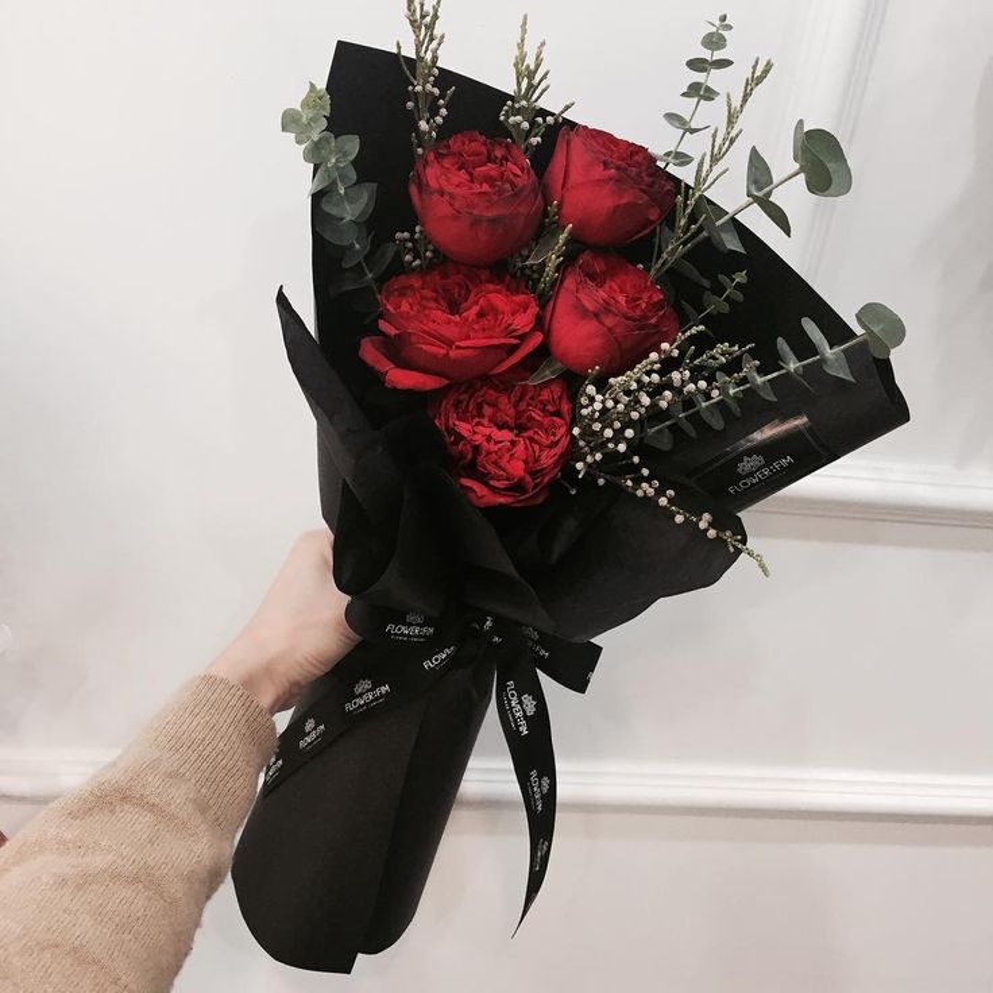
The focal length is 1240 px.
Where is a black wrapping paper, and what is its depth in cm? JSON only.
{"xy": [470, 556], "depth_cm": 67.2}
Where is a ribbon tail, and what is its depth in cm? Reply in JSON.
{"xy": [529, 756], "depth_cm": 76.9}
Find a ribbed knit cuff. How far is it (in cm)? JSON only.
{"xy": [215, 742], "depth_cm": 73.0}
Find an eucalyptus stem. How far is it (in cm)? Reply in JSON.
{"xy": [748, 386], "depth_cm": 65.6}
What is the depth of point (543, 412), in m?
0.634
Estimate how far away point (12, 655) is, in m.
0.971
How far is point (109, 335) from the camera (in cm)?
87.2
